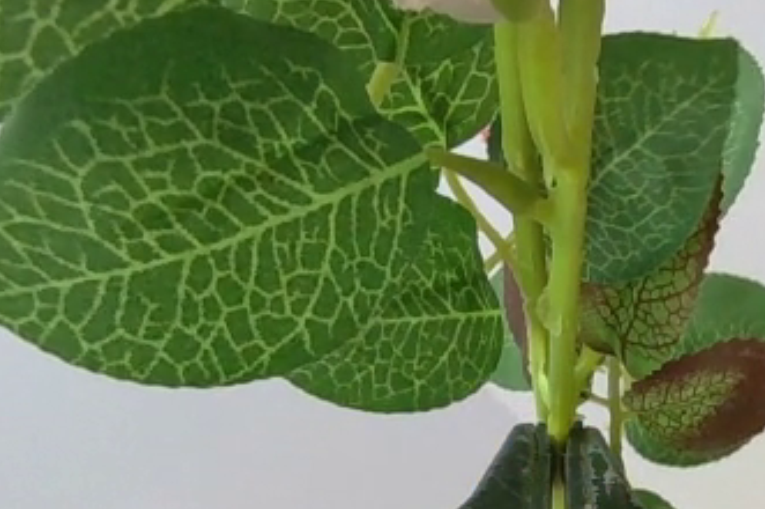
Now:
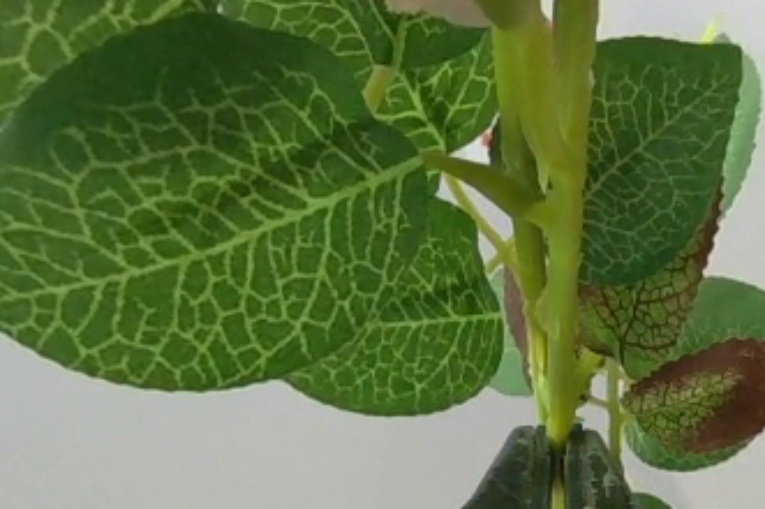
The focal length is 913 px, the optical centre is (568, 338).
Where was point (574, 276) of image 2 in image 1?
moved
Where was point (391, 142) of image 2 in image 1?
moved
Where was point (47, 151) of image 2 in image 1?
moved
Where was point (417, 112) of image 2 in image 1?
moved
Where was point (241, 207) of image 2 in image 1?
moved
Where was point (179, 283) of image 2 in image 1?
moved
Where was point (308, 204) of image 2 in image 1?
moved
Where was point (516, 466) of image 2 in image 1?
on the gripper
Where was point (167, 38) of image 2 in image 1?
moved
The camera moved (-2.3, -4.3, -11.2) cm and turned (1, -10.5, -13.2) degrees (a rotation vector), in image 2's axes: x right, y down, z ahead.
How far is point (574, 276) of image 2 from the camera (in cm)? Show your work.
Same point in image 1: it moved, so can't triangulate
Depth ≈ 11.4 cm
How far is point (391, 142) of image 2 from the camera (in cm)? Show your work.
Same point in image 1: it moved, so can't triangulate
Depth ≈ 9.5 cm
